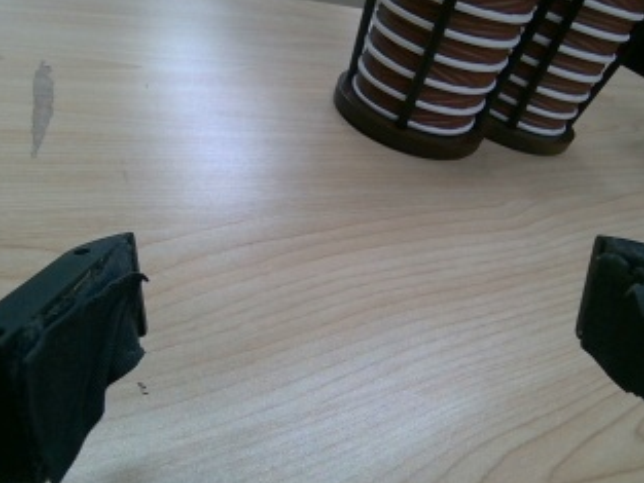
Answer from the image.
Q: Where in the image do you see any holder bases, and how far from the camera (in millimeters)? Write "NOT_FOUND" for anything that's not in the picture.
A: 408,138, 271 mm
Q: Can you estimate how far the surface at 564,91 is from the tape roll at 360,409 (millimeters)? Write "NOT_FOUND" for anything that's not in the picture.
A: NOT_FOUND
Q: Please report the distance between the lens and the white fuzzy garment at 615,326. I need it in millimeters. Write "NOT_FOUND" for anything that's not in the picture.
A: NOT_FOUND
